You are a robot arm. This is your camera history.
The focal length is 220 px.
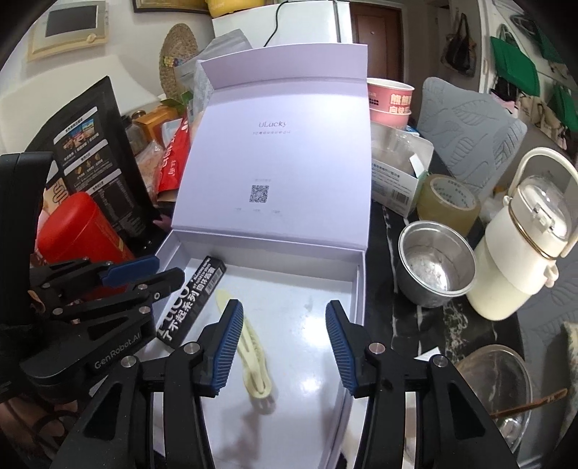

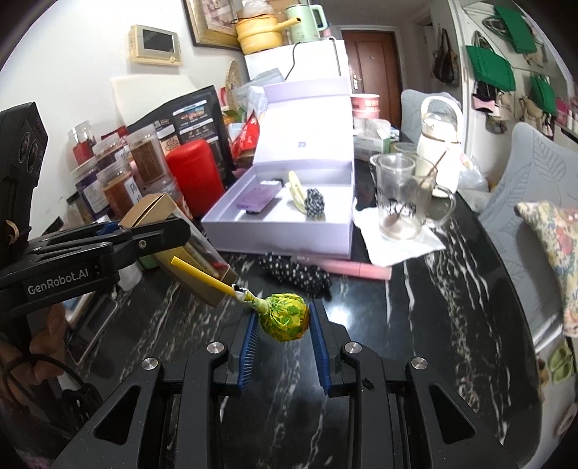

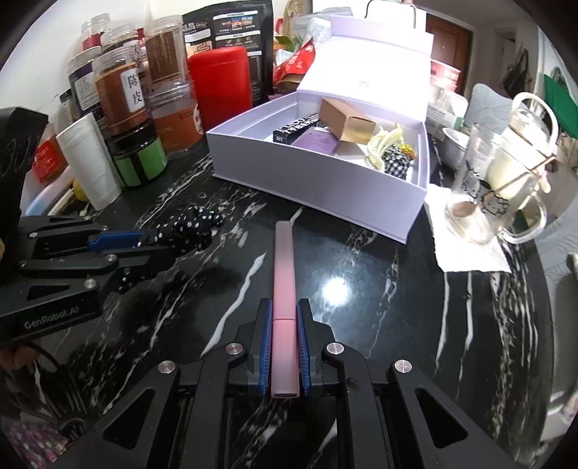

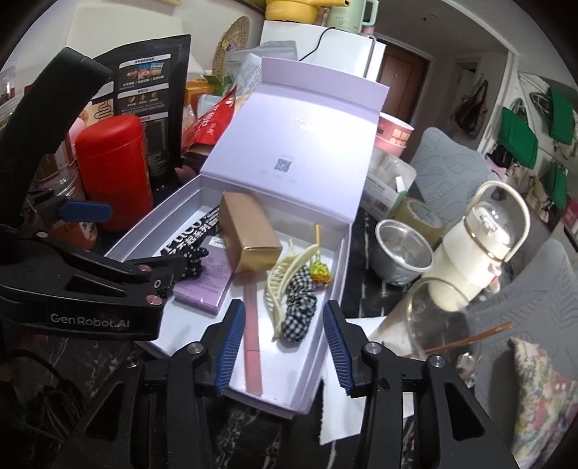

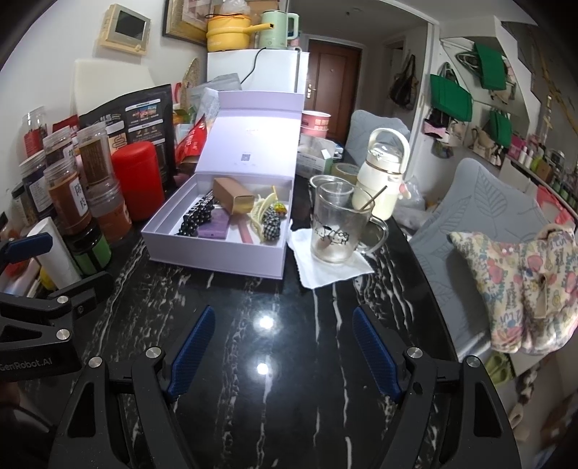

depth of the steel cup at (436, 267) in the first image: 21.9 centimetres.
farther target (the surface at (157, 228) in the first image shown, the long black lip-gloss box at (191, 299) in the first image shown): The surface at (157, 228) in the first image shown.
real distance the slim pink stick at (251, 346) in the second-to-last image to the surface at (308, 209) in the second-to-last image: 17.2 centimetres.
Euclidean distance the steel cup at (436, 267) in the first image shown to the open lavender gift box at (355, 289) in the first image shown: 11.7 centimetres.
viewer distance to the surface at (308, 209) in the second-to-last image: 27.1 centimetres.
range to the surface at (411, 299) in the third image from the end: 14.4 centimetres.
